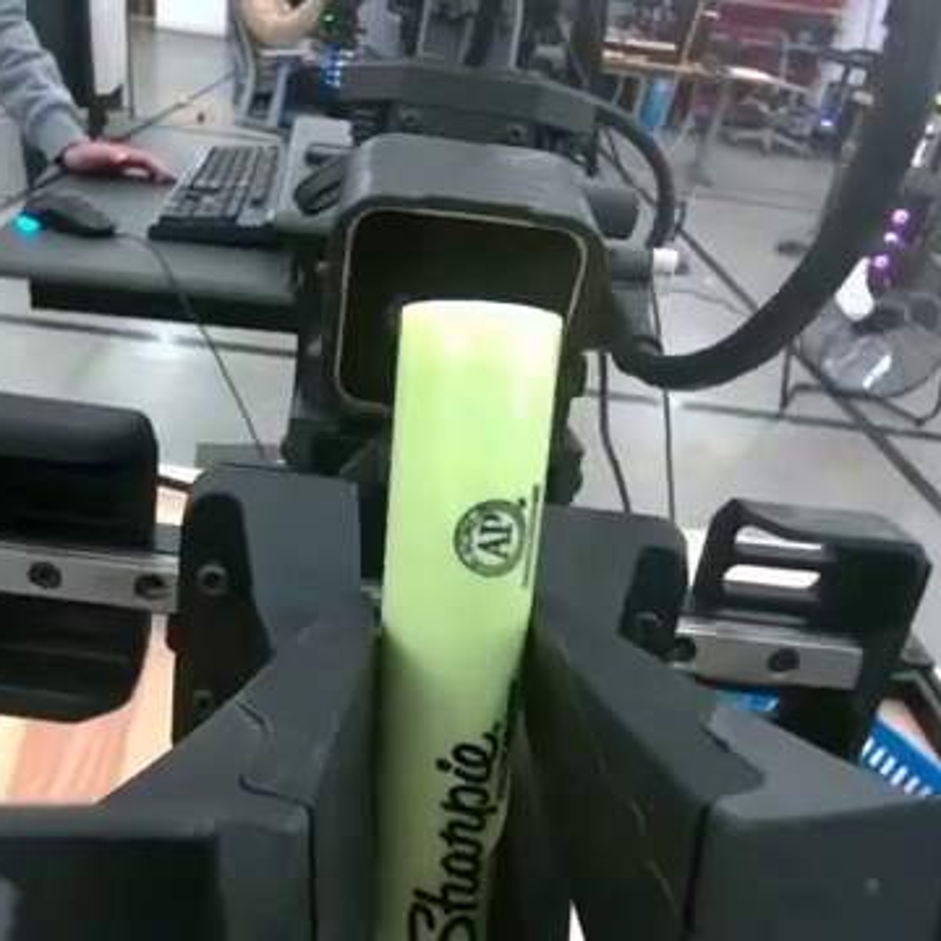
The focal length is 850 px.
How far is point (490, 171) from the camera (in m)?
0.159
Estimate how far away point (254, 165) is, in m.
1.238
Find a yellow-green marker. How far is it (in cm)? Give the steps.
Pixel: (479, 348)
Edges: (382, 616), (525, 628)
Size in the image = √((525 - 382)² + (628 - 616)²) = 144 px
Physical size ≈ 1.6 cm
Depth = focal length · physical size / size in the image = 850 · 1.6 / 144 = 9.4 cm
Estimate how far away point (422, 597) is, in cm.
9.2
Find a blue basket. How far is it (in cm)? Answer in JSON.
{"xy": [903, 759], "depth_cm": 46.4}
